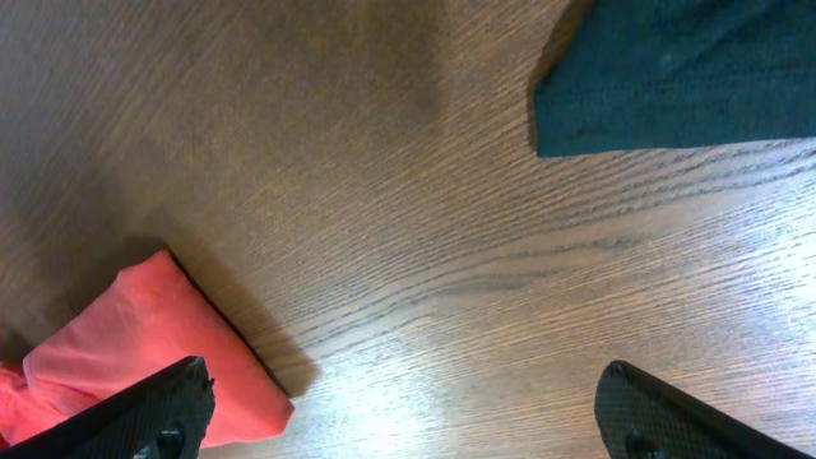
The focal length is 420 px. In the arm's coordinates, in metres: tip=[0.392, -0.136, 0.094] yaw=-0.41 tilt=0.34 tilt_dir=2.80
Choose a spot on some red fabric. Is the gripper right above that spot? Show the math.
Red fabric: pixel (148, 305)
Spot straight below the gripper: (483, 211)
Error right in the picture ≈ -0.196 m
Error up in the picture ≈ -0.083 m
Picture right, in the arm's axes = (cos(yaw), sin(yaw)) = (cos(-0.41), sin(-0.41)) = (0.917, -0.399)
Picture up, in the arm's axes = (-sin(yaw), cos(yaw)) = (0.399, 0.917)
Move = error right × picture right + error up × picture up = -0.196 × (0.917, -0.399) + (-0.083) × (0.399, 0.917) = (-0.213, 0.002) m
New position = tip + move = (0.392, -0.136) + (-0.213, 0.002) = (0.179, -0.134) m
Length of the move = √((-0.213)² + 0.002²) = 0.213 m
Lined up (within 0.02 m)? 0.213 ≥ 0.02, so no
